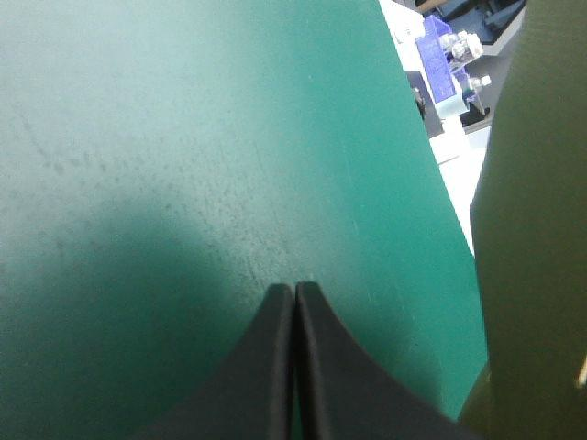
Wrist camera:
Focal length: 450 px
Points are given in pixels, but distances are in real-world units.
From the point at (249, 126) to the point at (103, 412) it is 0.25 m.
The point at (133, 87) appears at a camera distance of 0.32 m.
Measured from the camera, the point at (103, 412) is 0.25 m away.
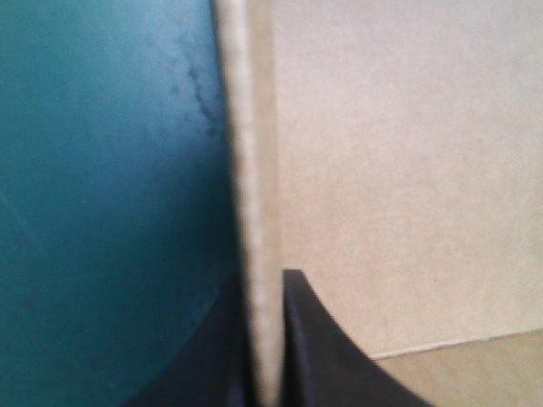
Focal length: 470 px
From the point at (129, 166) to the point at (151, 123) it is 0.02 m.
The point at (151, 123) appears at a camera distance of 0.17 m.
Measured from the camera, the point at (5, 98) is 0.16 m away.
